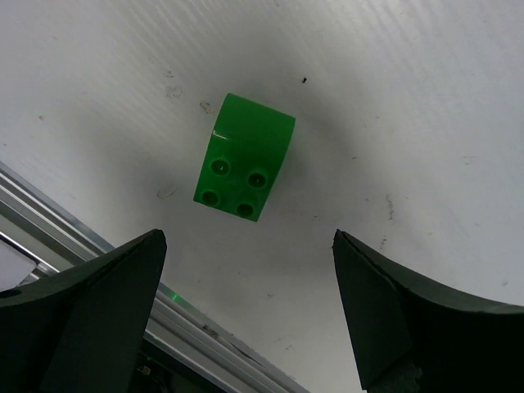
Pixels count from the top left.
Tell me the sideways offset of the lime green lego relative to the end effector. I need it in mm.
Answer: right 2
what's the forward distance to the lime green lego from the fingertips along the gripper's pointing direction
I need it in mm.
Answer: 22
